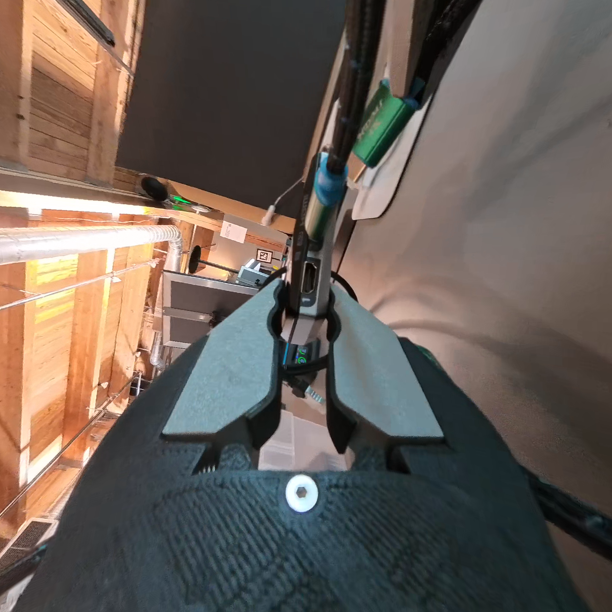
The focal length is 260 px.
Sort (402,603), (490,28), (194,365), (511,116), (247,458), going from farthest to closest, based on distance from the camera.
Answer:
(490,28)
(511,116)
(194,365)
(247,458)
(402,603)

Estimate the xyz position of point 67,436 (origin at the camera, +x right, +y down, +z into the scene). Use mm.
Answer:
(-4110, 2260, 4522)

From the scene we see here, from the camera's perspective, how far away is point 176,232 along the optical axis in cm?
483.6

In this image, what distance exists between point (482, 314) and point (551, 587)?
0.119m

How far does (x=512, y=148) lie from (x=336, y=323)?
153 millimetres

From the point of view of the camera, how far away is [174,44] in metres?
0.357

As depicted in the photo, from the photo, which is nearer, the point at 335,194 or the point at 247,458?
the point at 247,458

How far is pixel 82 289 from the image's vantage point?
3803mm

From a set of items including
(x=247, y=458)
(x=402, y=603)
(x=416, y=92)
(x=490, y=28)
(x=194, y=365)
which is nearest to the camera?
(x=402, y=603)

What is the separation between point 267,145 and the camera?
0.272 m

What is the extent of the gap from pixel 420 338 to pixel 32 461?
604.2cm

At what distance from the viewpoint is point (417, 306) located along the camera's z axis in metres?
0.199

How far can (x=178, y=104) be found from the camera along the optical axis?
348 mm

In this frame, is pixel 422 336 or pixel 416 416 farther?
pixel 422 336

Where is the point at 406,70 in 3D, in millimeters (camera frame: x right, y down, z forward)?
(35, -82, 93)

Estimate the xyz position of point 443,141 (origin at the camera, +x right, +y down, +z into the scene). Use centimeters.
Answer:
(12.0, -14.4, 23.4)

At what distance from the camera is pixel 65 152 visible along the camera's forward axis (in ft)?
9.985

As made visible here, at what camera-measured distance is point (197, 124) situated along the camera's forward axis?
320mm

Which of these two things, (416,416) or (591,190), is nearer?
(416,416)

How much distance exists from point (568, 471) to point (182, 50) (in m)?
0.520

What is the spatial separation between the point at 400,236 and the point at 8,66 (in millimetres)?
3564

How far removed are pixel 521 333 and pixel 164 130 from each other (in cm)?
45.8

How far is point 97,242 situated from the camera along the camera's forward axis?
9.027ft
